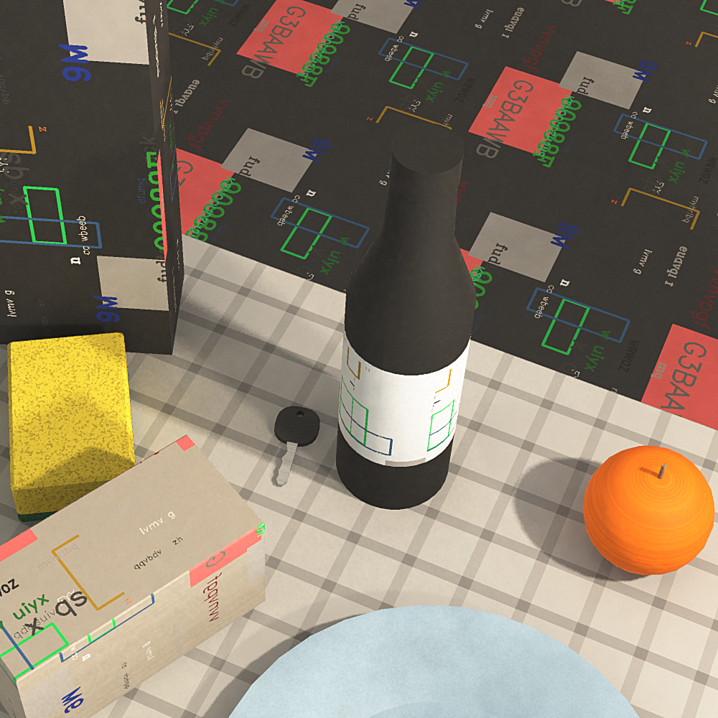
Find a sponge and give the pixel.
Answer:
(67, 419)

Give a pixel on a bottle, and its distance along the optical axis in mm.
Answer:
[407, 331], 688 mm

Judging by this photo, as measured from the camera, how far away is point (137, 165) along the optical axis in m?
0.74

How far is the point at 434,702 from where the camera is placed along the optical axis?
0.73 m

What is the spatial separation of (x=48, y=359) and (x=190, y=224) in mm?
937

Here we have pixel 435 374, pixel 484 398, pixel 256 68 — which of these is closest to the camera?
pixel 435 374

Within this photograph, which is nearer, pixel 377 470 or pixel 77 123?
pixel 77 123

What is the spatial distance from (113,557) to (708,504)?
288 mm

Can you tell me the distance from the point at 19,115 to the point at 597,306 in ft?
3.47

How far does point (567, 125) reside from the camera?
1861 millimetres

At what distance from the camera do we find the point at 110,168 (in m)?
0.74

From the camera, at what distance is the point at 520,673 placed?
0.73 meters

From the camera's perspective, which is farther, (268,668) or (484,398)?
(484,398)

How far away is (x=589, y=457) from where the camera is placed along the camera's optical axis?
2.713 feet

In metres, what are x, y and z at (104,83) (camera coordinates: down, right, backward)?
(-0.125, -0.115, -0.699)

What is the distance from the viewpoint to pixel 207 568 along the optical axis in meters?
0.70

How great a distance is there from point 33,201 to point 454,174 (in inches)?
9.33

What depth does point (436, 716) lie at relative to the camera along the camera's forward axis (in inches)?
28.61

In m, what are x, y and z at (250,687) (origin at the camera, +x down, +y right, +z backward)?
(0.153, -0.051, -0.720)
